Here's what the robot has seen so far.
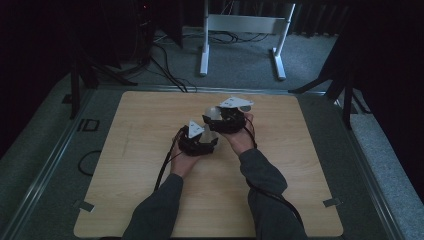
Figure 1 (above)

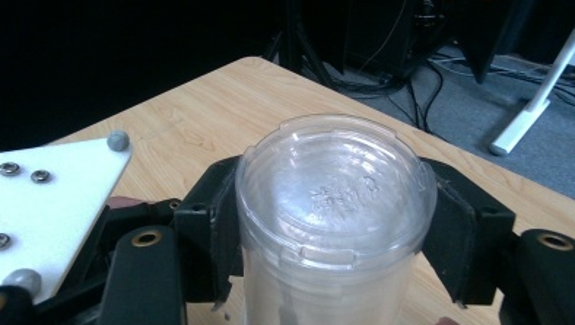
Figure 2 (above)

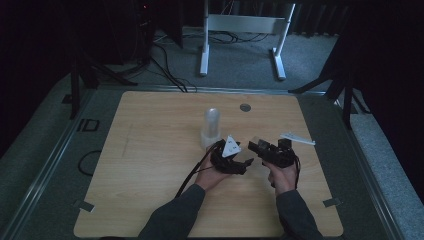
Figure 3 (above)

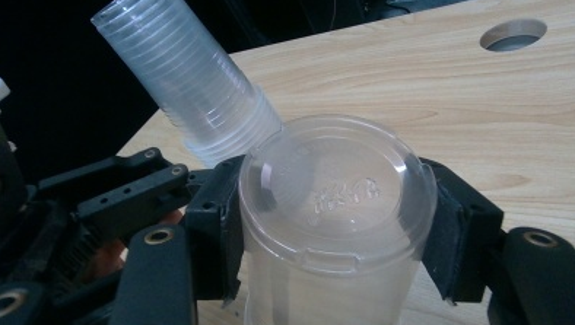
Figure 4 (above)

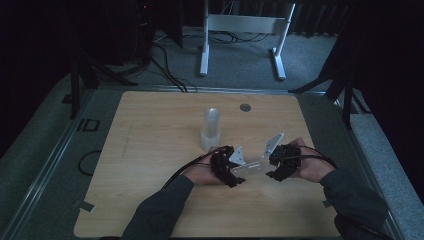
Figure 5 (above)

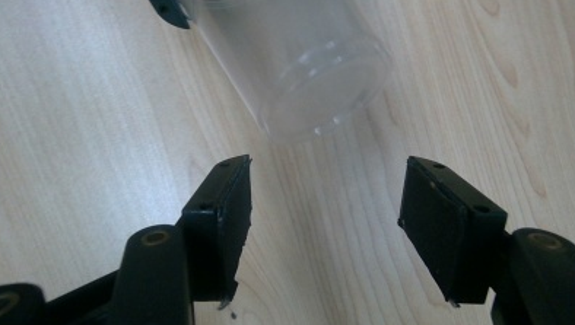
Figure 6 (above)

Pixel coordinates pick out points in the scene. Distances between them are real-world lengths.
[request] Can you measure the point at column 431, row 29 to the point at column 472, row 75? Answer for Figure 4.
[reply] Roughly 0.11 meters.
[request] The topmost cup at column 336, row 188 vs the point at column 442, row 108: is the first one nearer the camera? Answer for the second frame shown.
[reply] Yes.
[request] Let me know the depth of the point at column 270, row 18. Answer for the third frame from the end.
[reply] About 1.65 meters.
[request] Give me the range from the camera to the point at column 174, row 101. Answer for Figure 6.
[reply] 0.19 meters or so.
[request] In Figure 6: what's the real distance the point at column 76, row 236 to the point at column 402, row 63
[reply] Approximately 0.22 meters.
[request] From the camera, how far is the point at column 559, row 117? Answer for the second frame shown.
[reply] 1.37 meters or so.
